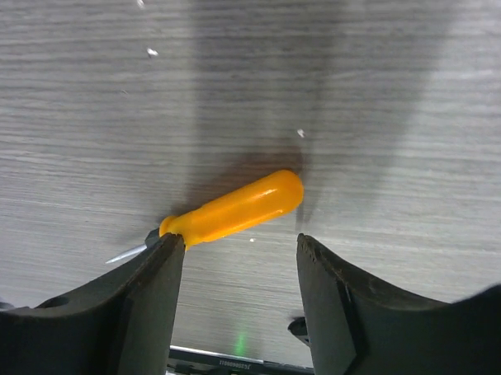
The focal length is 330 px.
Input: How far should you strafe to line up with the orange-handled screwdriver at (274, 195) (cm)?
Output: Right: 1.4 centimetres.
